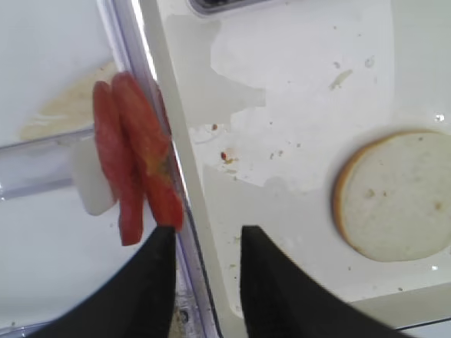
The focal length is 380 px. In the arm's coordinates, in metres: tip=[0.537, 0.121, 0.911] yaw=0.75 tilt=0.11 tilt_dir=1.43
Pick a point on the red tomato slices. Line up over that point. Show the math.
Red tomato slices: pixel (140, 154)
Spot straight below the gripper: (189, 150)
Gap right in the picture ≈ -0.028 m
Gap up in the picture ≈ 0.010 m
Picture right, in the arm's axes = (cos(yaw), sin(yaw)) = (cos(0.75), sin(0.75)) = (0.732, 0.682)
Picture up, in the arm's axes = (-sin(yaw), cos(yaw)) = (-0.682, 0.732)
Move = gap right × picture right + gap up × picture up = -0.028 × (0.732, 0.682) + 0.010 × (-0.682, 0.732) = (-0.027, -0.012) m
New position = tip + move = (0.537, 0.121) + (-0.027, -0.012) = (0.510, 0.109) m
Distance to move = √((-0.027)² + (-0.012)²) = 0.030 m
Lined up to begin with (within 0.02 m)? 0.030 ≥ 0.02, so no
